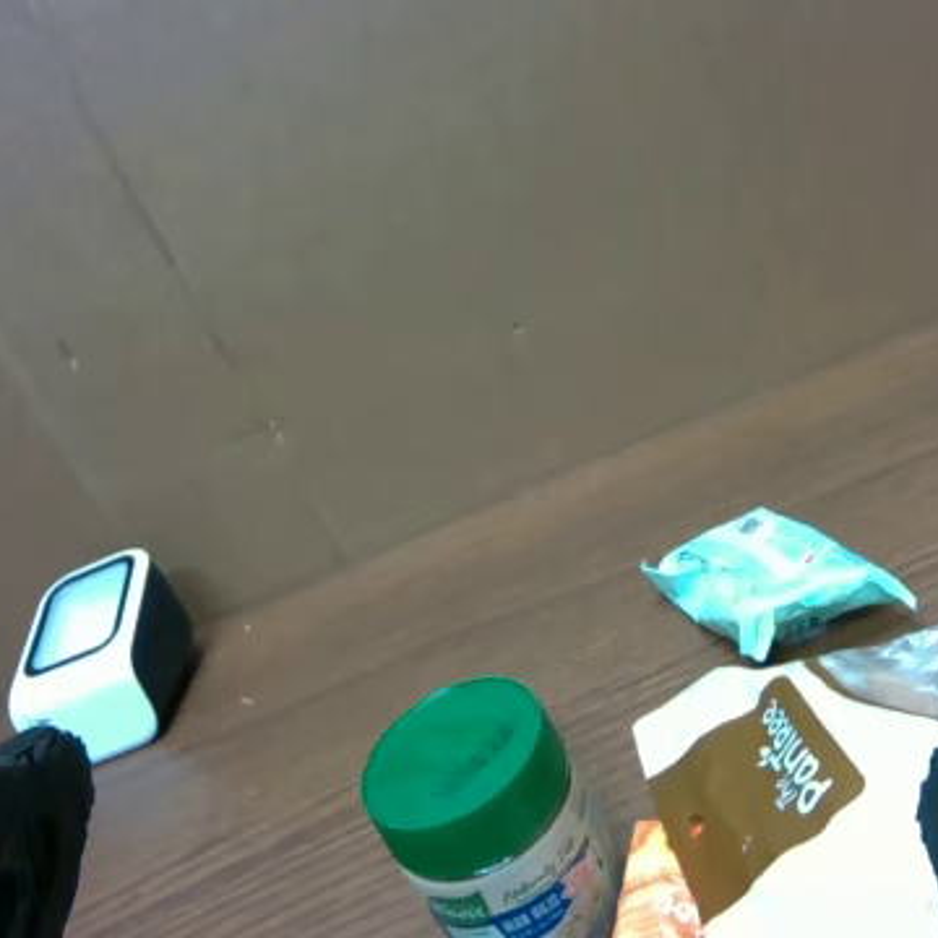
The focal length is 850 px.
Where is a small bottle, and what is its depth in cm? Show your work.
Position in the image: (478, 806)
Opposite edges: (405, 870), (578, 784)
Apparent span = √((578 − 405)² + (870 − 784)²) = 193 px
Physical span ≈ 6.0 cm
Distance from the camera = focal length × physical span ÷ apparent span = 850 × 6.0 ÷ 193 = 26.4 cm
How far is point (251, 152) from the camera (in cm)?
54.8
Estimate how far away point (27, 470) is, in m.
0.621
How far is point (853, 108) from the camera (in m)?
0.563
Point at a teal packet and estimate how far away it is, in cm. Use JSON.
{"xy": [762, 577], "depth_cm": 38.9}
